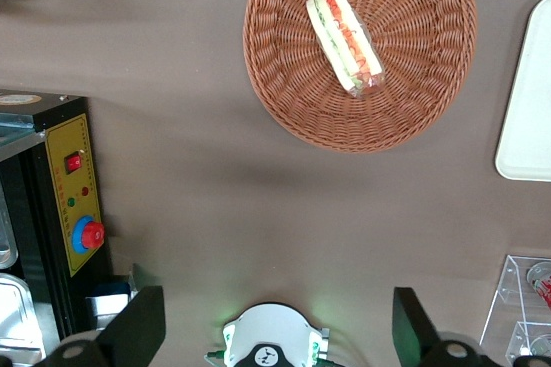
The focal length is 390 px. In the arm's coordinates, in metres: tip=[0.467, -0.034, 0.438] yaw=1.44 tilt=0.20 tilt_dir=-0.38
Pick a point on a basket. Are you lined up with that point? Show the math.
Basket: pixel (288, 93)
Going straight down, the gripper lands at: (315, 100)
Gap right in the picture ≈ -0.038 m
Gap up in the picture ≈ 0.012 m
Picture right, in the arm's axes = (cos(yaw), sin(yaw)) = (cos(1.44), sin(1.44)) = (0.130, 0.991)
Picture up, in the arm's axes = (-sin(yaw), cos(yaw)) = (-0.991, 0.130)
Move = gap right × picture right + gap up × picture up = -0.038 × (0.130, 0.991) + 0.012 × (-0.991, 0.130) = (-0.017, -0.036) m
Goal = tip + move = (0.467, -0.034) + (-0.017, -0.036) = (0.450, -0.070) m
Distance to move = √((-0.017)² + (-0.036)²) = 0.040 m
Lined up (within 0.02 m)? 0.040 ≥ 0.02, so no
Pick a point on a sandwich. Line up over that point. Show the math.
Sandwich: pixel (344, 36)
Going straight down, the gripper lands at: (315, 100)
Gap right in the picture ≈ 0.037 m
Gap up in the picture ≈ 0.092 m
Picture right, in the arm's axes = (cos(yaw), sin(yaw)) = (cos(1.44), sin(1.44)) = (0.130, 0.991)
Picture up, in the arm's axes = (-sin(yaw), cos(yaw)) = (-0.991, 0.130)
Move = gap right × picture right + gap up × picture up = 0.037 × (0.130, 0.991) + 0.092 × (-0.991, 0.130) = (-0.086, 0.049) m
Goal = tip + move = (0.467, -0.034) + (-0.086, 0.049) = (0.381, 0.015) m
Distance to move = √((-0.086)² + 0.049²) = 0.099 m
Lined up already (within 0.02 m)? 0.099 ≥ 0.02, so no
